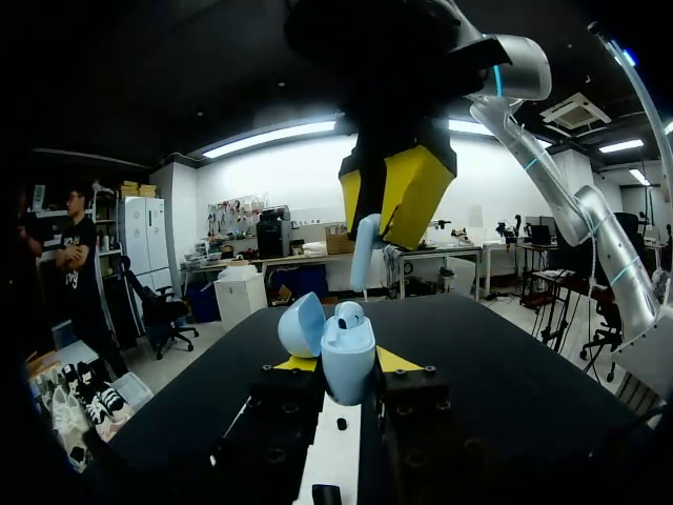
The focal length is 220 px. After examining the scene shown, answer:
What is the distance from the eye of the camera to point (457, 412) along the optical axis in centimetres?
20.7

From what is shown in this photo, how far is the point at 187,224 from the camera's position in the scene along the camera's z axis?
294.8 centimetres

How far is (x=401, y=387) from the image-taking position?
65 mm

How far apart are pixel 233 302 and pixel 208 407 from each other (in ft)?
6.81

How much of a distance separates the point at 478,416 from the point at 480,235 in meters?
2.80

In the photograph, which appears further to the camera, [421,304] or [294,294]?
[294,294]

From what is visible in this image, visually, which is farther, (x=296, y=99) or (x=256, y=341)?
(x=296, y=99)

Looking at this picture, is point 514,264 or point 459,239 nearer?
point 459,239

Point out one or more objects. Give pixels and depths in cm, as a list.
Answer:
- pale blue earbud case (347, 341): 8.9 cm

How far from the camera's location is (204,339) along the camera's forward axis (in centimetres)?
201.1

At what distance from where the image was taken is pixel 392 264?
260.6 cm

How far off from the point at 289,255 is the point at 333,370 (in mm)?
2837

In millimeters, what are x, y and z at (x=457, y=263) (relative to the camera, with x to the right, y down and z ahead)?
(1396, -19, 2693)

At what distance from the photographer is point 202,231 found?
321.0 cm

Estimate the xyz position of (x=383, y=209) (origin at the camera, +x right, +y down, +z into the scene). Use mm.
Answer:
(12, -21, 83)

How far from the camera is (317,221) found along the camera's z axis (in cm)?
307.9

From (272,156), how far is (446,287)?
3224 mm

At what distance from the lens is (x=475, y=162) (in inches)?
111.33
